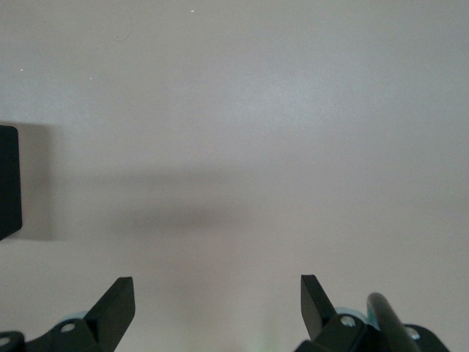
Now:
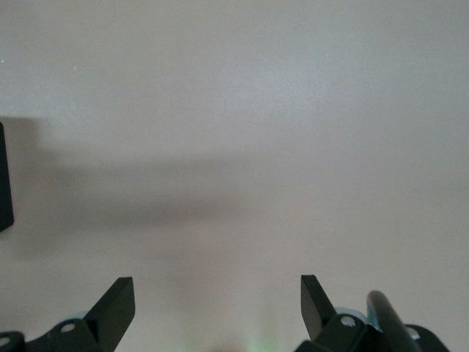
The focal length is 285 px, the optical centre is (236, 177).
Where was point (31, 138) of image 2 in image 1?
[43, 144]
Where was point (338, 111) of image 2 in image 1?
[343, 126]
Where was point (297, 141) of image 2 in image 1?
[303, 154]
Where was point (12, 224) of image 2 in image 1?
[19, 228]
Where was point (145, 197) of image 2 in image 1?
[153, 205]
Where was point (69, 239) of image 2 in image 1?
[76, 245]
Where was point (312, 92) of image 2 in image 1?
[318, 107]
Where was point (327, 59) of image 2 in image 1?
[334, 76]
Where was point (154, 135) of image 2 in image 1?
[165, 144]
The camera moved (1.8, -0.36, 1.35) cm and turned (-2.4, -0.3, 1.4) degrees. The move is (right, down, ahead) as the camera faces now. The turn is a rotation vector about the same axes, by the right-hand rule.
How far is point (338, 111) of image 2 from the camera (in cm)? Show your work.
Same point in image 1: (343, 126)
Lens distortion: small
Corrected for the turn = (343, 126) rotated by (2.4, 0.3, -1.4) degrees = (344, 111)
Shift in x = 344 - 338 = 6 px, too small to triangulate
Depth ≈ 55.6 cm
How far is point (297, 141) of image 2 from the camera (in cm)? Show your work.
Same point in image 1: (303, 154)
Lens distortion: small
Corrected for the turn = (303, 154) rotated by (2.4, 0.3, -1.4) degrees = (304, 140)
Shift in x = 304 - 297 = 7 px, too small to triangulate
Depth ≈ 56.8 cm
